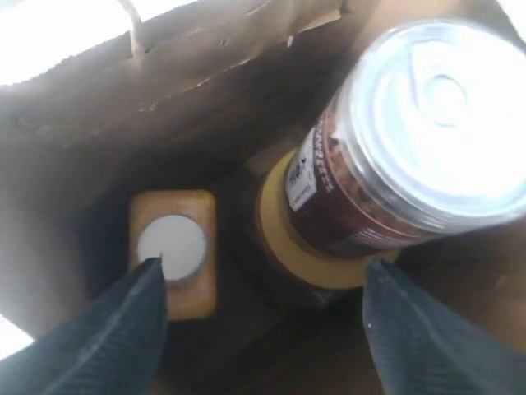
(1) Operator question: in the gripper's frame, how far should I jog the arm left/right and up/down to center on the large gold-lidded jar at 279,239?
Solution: 9 millimeters to the right, 41 millimeters down
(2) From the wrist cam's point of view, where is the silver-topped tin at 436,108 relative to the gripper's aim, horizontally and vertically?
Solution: 55 millimeters to the right, 47 millimeters up
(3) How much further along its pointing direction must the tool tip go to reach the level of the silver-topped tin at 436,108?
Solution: 32 millimeters
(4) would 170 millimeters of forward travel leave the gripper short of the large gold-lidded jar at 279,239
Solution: no
